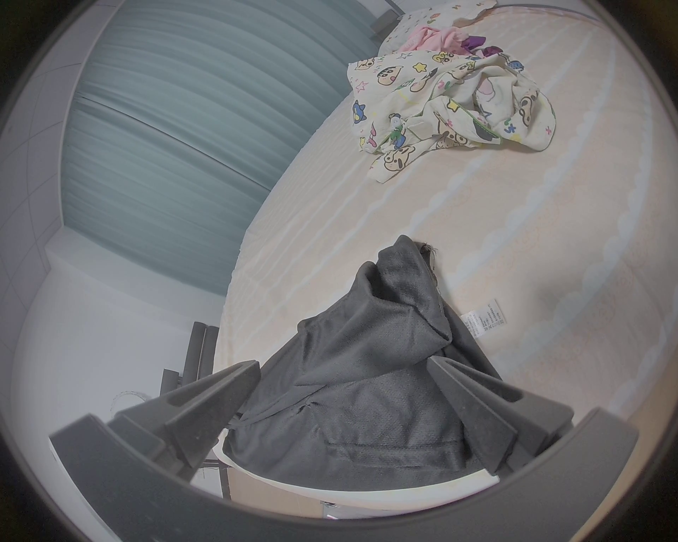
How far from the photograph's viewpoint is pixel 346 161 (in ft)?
1.28

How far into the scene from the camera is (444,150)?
0.612 feet

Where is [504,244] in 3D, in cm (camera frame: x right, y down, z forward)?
(13.0, -2.1, 11.2)

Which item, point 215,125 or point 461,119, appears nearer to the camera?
point 461,119

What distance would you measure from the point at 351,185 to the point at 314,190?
0.18 m

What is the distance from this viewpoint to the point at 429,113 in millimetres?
149

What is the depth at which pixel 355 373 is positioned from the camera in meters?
0.14

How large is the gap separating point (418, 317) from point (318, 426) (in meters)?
0.16

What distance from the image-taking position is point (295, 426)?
0.18 meters

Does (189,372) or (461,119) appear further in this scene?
(189,372)

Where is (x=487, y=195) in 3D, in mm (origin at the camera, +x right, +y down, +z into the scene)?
(138, -70, 133)

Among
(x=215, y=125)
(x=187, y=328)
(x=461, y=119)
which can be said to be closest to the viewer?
(x=461, y=119)

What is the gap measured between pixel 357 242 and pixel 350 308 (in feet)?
0.33

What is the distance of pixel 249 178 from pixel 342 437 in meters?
1.74

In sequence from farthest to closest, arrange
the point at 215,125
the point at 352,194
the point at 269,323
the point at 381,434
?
the point at 215,125, the point at 269,323, the point at 352,194, the point at 381,434

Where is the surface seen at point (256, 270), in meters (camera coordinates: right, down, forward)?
(-0.282, -0.002, 0.600)

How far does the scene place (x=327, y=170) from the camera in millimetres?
458

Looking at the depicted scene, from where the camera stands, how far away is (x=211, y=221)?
61.32 inches

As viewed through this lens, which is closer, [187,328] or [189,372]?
[189,372]

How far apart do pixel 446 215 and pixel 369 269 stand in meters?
0.10

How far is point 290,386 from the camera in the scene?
8.61 inches

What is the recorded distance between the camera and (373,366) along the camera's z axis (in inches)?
5.11

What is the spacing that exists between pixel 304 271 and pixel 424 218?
0.735 feet
